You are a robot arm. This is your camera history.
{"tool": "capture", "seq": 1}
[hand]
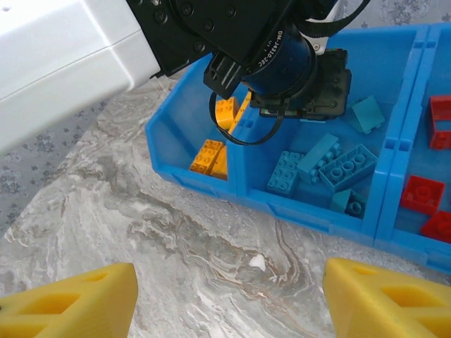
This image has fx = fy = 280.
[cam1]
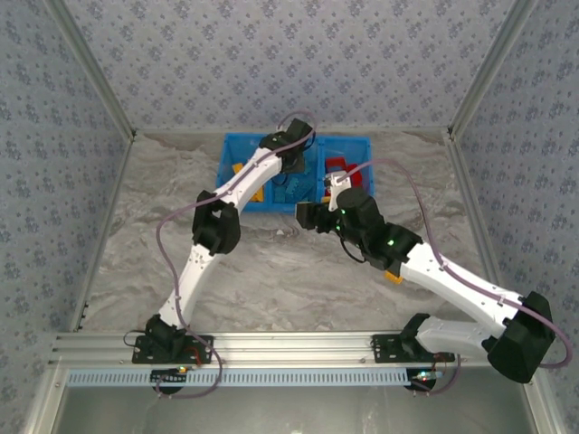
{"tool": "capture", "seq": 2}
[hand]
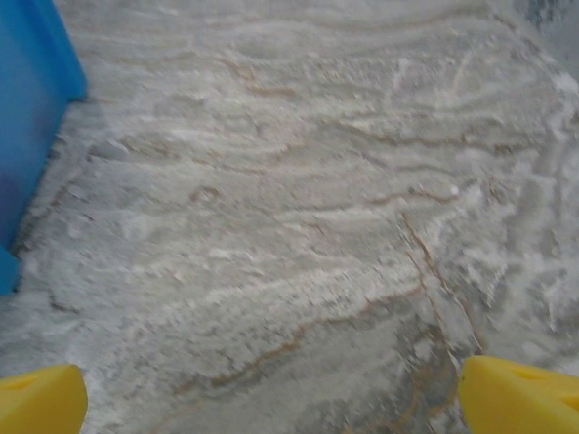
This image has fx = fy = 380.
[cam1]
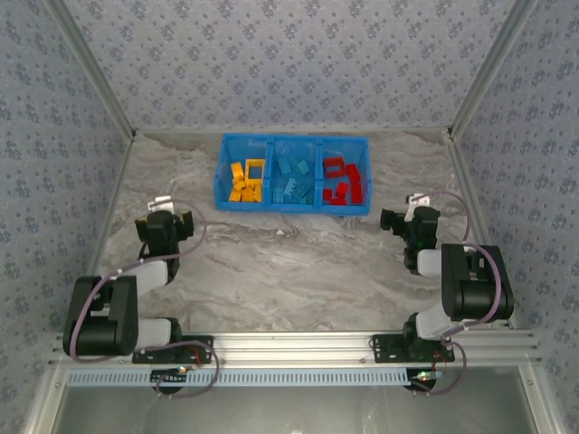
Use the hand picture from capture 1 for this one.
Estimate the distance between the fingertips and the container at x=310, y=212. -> It's 0.214 m.
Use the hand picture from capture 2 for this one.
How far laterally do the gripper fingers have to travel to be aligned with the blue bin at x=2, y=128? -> Close to 0.115 m left.
